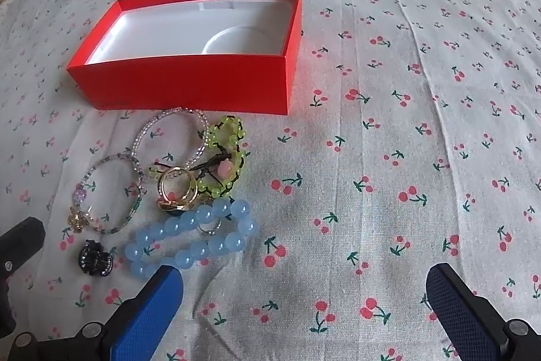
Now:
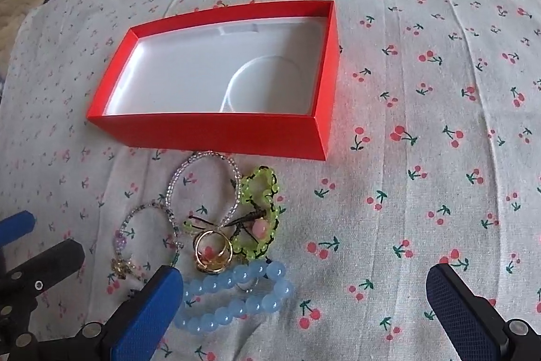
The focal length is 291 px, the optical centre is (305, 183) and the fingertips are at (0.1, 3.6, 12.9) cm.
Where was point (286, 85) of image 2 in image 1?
[256, 48]
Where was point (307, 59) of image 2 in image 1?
[276, 29]
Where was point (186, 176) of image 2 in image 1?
[154, 130]
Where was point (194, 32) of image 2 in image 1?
[175, 7]
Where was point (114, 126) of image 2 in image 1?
[90, 81]
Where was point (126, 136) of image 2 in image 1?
[98, 95]
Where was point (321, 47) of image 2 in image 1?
[290, 18]
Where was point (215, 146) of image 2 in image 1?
[184, 104]
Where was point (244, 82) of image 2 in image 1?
[218, 46]
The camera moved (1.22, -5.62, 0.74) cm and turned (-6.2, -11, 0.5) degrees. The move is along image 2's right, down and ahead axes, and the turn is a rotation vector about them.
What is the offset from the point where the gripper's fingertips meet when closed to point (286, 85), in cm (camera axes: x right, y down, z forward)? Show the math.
Match in image 1: (256, 48)
Lens distortion: too large to triangulate
Estimated depth ≈ 17.3 cm
Right of the camera ≈ -1.2 cm
Down from the camera ≈ -6.1 cm
Offset = (right, down, depth) - fingertips = (-1.2, -6.1, 17.3) - (0.1, 3.6, 12.9) = (-1.3, -9.7, 4.4) cm
Would closing now pinch that exact spot? no
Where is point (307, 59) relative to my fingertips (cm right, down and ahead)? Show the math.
Match in image 1: (276, 29)
Lens distortion: too large to triangulate
Estimated depth ≈ 17.2 cm
Right of the camera ≈ 0.1 cm
Down from the camera ≈ -7.8 cm
Offset = (right, down, depth) - fingertips = (0.1, -7.8, 17.2) - (0.1, 3.6, 12.9) = (0.0, -11.4, 4.3) cm
Would closing now pinch that exact spot? no
